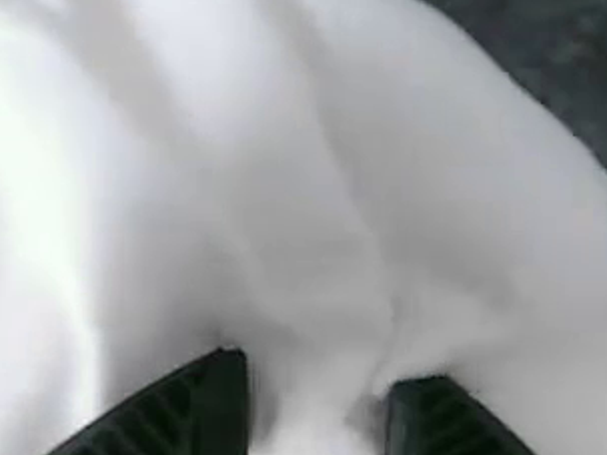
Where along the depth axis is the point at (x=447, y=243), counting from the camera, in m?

0.113

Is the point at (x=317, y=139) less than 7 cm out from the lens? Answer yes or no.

no

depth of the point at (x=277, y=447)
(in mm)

130

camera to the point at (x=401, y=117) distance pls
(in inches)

4.2

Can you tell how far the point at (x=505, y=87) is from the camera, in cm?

10.6

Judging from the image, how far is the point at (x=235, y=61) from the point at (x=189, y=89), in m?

0.007

